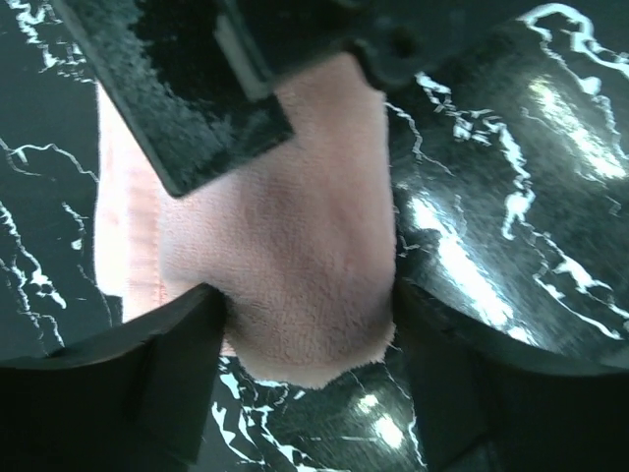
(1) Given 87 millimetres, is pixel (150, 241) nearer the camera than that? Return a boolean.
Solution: false
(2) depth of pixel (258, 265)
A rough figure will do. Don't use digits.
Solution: one hundred twenty-seven millimetres
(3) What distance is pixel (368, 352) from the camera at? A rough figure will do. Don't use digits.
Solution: one hundred thirty-five millimetres
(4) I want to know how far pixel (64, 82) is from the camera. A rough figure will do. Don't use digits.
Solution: one hundred ninety-eight millimetres
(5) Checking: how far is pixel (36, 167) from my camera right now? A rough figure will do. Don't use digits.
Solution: two hundred four millimetres
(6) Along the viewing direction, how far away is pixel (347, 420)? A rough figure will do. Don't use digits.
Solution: one hundred eighty-seven millimetres
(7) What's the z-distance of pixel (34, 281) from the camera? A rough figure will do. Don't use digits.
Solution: two hundred ten millimetres
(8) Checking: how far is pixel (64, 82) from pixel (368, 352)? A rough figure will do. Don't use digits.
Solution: two hundred four millimetres
